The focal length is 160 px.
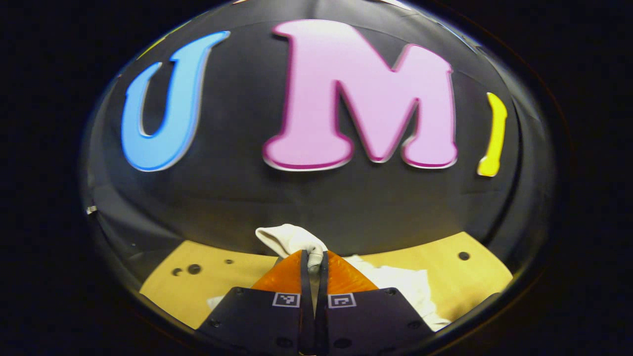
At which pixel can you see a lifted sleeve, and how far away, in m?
(289, 240), 0.153 m

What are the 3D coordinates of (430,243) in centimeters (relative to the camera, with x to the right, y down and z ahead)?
(38.4, 23.4, 39.0)

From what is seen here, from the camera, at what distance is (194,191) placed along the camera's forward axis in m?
0.245

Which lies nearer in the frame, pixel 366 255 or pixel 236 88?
pixel 236 88

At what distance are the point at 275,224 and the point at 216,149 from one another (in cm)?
19.1

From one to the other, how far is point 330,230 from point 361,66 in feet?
1.056

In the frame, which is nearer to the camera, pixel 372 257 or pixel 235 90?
pixel 235 90

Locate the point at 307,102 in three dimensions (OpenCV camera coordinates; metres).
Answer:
(-0.011, -0.112, 0.172)

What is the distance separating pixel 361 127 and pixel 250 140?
15.2 cm

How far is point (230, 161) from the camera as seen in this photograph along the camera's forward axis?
21.5cm

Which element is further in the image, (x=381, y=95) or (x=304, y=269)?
(x=381, y=95)

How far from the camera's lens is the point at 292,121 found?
0.185 meters

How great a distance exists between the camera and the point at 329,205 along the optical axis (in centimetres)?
26.5

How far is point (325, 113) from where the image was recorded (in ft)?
0.592

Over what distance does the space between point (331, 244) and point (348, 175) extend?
0.203 meters

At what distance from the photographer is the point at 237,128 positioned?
7.46 inches

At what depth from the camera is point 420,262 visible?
328 mm

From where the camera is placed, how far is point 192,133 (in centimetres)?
18.3
